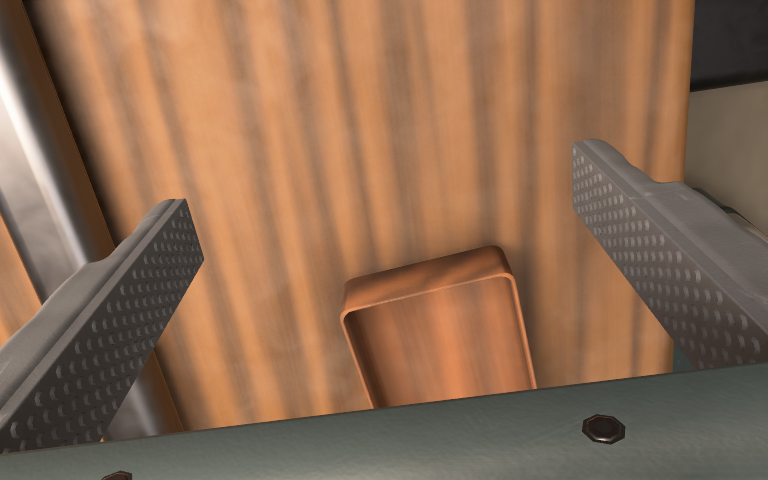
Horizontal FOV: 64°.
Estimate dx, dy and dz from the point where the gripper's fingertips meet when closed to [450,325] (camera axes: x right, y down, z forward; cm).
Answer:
(5.6, 8.3, 29.5)

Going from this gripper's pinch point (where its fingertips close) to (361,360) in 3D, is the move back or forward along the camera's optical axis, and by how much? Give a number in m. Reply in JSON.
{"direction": "forward", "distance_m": 0.267}

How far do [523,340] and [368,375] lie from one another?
0.126 m

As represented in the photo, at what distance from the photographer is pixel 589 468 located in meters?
0.065

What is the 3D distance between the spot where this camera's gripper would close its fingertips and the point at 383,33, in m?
0.236

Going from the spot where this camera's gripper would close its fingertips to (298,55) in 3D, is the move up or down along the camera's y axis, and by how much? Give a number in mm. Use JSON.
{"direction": "up", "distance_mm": 112}

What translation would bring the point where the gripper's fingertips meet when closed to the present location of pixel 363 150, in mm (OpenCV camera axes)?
(-14, -52, 234)

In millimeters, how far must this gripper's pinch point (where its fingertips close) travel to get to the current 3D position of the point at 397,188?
248

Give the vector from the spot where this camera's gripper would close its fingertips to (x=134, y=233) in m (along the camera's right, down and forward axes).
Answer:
(-0.073, 0.011, -0.026)

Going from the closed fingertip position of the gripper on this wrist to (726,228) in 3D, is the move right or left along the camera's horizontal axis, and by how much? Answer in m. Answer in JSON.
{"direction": "right", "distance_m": 0.075}

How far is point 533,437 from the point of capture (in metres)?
0.071

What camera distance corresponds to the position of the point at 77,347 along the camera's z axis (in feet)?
0.429

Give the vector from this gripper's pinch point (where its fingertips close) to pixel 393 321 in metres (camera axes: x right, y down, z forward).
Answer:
(0.009, 0.079, 0.293)

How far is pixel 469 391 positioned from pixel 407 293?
0.474 feet

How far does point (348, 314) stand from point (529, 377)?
15.4 cm

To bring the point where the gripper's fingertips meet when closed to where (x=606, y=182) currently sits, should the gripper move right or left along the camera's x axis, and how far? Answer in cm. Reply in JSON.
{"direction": "right", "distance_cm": 6.3}

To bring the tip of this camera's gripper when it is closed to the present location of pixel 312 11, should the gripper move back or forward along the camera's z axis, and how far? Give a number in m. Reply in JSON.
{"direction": "forward", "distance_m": 0.194}

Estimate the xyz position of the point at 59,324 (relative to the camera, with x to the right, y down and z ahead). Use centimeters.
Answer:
(-7.2, 1.9, 13.5)

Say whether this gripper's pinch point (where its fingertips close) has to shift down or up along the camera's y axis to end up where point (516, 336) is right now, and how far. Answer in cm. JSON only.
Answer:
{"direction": "down", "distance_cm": 9.2}

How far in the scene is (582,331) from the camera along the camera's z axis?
51.0 cm
